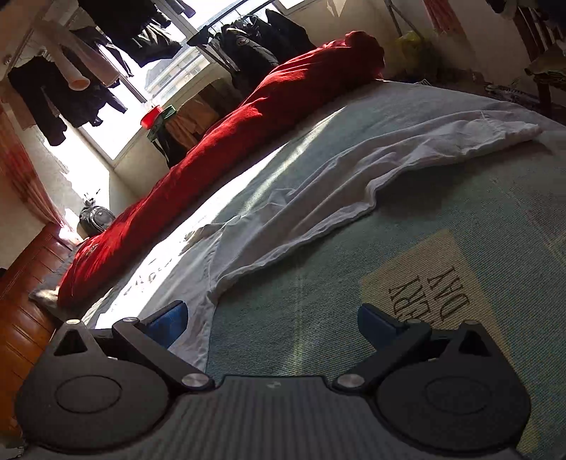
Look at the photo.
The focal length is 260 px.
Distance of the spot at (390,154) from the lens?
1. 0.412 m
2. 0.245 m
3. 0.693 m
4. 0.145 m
2
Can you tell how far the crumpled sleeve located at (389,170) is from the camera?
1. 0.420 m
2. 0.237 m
2
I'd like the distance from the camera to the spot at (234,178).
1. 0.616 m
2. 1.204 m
1
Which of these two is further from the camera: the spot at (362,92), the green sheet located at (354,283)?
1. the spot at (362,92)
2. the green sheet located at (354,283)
1
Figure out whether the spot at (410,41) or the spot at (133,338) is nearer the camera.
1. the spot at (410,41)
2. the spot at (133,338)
2
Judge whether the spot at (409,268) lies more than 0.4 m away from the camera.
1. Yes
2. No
2
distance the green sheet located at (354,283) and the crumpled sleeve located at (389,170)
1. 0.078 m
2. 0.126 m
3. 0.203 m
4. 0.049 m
2
